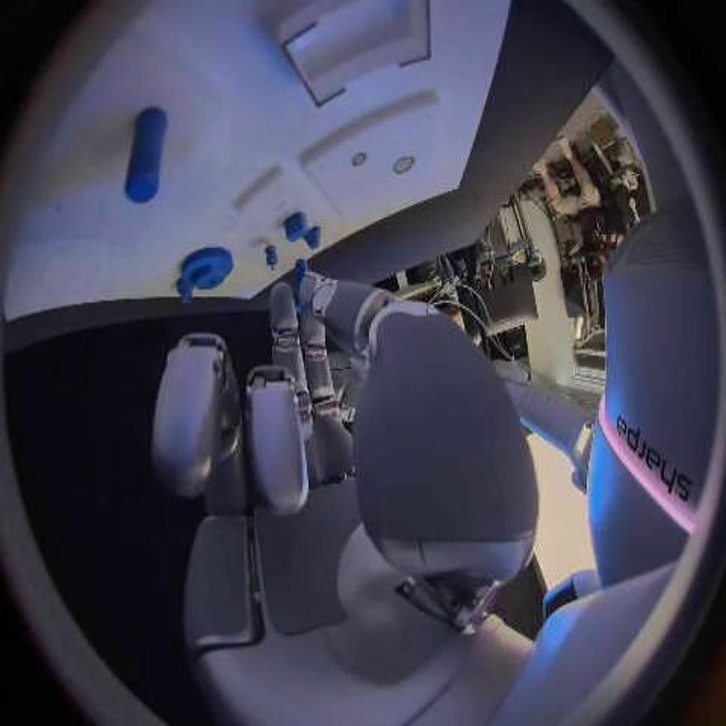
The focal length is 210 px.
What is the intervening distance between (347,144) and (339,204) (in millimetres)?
79

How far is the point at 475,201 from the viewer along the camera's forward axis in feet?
0.931

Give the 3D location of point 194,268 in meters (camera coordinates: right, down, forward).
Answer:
(-0.175, -0.081, 0.168)

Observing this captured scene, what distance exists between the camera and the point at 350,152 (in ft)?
0.425

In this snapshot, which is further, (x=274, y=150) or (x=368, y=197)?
(x=368, y=197)

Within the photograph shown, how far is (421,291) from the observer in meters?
1.621

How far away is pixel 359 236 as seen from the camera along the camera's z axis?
30.9cm

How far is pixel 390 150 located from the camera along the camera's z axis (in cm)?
13.9

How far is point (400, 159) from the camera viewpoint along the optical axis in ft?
0.500

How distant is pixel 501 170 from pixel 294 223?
0.288 metres

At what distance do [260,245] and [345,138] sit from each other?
14.8cm

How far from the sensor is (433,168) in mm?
177

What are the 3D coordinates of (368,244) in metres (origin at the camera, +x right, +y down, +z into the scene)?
(0.020, -0.174, 0.351)

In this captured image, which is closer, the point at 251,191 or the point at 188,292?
the point at 251,191

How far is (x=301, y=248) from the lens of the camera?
268 mm

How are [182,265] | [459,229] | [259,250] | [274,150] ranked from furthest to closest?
1. [459,229]
2. [259,250]
3. [182,265]
4. [274,150]

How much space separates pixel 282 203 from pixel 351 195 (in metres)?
0.074

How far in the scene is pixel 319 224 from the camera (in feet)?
0.728

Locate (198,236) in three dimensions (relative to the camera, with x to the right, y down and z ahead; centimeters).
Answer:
(-15.1, -9.6, 14.5)

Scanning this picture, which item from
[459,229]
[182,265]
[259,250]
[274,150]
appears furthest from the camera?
[459,229]

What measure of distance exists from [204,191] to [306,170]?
82mm

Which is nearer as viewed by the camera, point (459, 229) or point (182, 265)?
point (182, 265)

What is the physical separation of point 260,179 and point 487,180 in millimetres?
304
